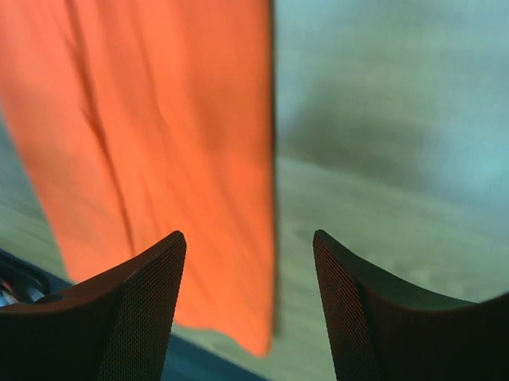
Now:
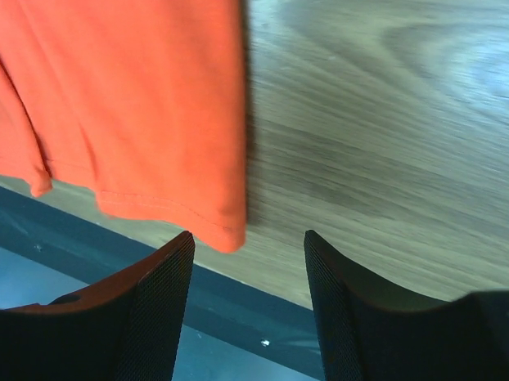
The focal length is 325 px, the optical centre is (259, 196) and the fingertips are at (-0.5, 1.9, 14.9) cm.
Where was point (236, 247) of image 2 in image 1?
[264, 350]
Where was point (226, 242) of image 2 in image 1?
[257, 344]
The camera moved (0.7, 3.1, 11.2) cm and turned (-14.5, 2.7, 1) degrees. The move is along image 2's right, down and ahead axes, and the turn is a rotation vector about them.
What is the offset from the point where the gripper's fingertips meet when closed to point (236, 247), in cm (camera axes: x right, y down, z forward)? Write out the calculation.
In image 1: (264, 350)
Lens distortion: too large to triangulate
Depth by eye ≈ 17.2 cm
Right of the camera = (x - centre x) * depth / focal length = (236 - 259) * 17.2 / 325 = -1.2 cm
Down from the camera = (y - centre y) * depth / focal length = (247 - 196) * 17.2 / 325 = 2.7 cm
Offset = (right, down, depth) - fingertips = (-1.2, 2.7, 17.2) - (-0.5, 1.9, 14.9) = (-0.7, 0.8, 2.3) cm
Between the fingers? no
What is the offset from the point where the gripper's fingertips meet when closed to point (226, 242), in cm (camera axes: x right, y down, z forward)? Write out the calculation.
In image 1: (257, 344)
Lens distortion: too large to triangulate
Depth by eye ≈ 17.0 cm
Right of the camera = (x - centre x) * depth / focal length = (226 - 259) * 17.0 / 325 = -1.7 cm
Down from the camera = (y - centre y) * depth / focal length = (242 - 196) * 17.0 / 325 = 2.4 cm
Offset = (right, down, depth) - fingertips = (-1.7, 2.4, 17.0) - (-0.5, 1.9, 14.9) = (-1.2, 0.5, 2.1) cm
Between the fingers? no
